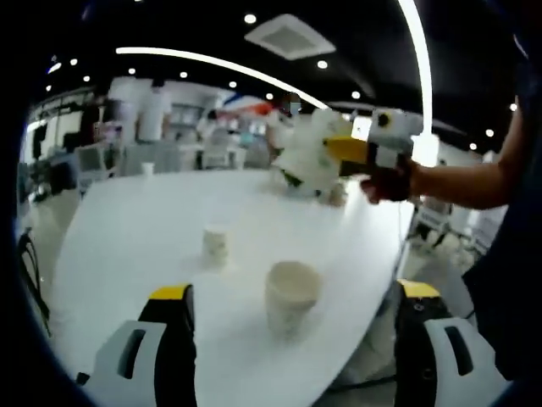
Operator: Work out how far the spot at x=279, y=74 is from the camera's viewpoint. Give it in inches. Format: JSON
Robot: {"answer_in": 144.7}
Operator: Depth ordering question: the spot at x=349, y=260 in front of the spot at x=219, y=245 relative to the camera? Format: JSON
Robot: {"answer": false}
Operator: Which is nearer to us in this shot, the spot at x=339, y=281 or the spot at x=242, y=180? Format: JSON
Robot: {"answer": "spot at x=339, y=281"}
Operator: Distance of the spot at x=301, y=90 from camera < 100 inches? Format: JSON
Robot: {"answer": false}
Operator: Depth estimate for the spot at x=264, y=314, please. Give it in inches. Format: JSON
Robot: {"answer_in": 10.5}
Operator: Using depth, how far is the spot at x=242, y=180 from the spot at x=339, y=281 (inches)? Format: JSON
Robot: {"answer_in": 34.8}
Operator: What is the Euclidean distance between the spot at x=264, y=314 and the spot at x=349, y=260 (inches)? Format: JSON
Robot: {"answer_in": 11.8}
